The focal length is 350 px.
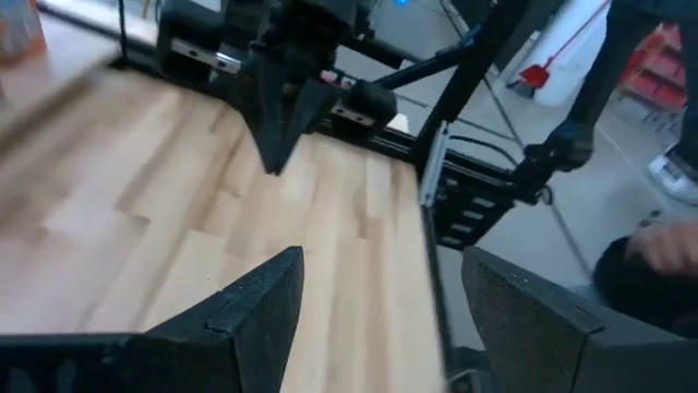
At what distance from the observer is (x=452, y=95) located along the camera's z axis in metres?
0.587

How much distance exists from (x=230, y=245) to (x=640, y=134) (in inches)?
221.51

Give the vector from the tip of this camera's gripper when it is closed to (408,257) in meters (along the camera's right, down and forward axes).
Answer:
(0.071, 0.063, 0.399)

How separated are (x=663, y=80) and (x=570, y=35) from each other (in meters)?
1.181

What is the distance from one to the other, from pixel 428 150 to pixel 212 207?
0.397 metres

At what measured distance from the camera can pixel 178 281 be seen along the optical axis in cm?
36.6

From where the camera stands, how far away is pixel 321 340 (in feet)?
1.237

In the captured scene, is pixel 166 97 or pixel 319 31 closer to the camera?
pixel 319 31

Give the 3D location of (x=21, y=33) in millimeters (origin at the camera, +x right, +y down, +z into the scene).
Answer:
(-398, -200, 422)

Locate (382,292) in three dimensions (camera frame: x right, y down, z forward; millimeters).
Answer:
(38, 117, 450)

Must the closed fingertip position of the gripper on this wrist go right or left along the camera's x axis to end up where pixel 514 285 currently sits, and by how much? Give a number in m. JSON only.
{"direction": "right", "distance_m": 0.026}

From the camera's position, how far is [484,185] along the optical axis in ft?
2.349

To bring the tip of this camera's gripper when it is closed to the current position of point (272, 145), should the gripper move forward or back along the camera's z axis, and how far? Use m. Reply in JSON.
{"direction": "forward", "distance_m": 0.136}

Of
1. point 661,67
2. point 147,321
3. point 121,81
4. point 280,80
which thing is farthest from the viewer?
point 661,67

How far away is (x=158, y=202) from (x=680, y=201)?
4.635 m

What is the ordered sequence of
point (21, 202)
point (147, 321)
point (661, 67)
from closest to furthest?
point (147, 321)
point (21, 202)
point (661, 67)

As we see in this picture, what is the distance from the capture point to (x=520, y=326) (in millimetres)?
76

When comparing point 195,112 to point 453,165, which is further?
point 453,165

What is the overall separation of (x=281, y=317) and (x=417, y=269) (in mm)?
436

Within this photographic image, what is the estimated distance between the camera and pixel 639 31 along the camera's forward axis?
559mm

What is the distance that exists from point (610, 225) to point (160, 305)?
3.133 metres

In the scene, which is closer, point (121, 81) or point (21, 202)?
point (21, 202)

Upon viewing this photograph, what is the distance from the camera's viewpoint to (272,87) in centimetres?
25.1

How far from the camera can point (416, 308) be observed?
0.451 m

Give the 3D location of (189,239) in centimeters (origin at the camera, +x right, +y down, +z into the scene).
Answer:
(-18.7, 4.6, 40.3)

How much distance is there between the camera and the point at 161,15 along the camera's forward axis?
22.3 centimetres

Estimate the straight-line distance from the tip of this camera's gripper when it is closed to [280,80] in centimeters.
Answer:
18.9
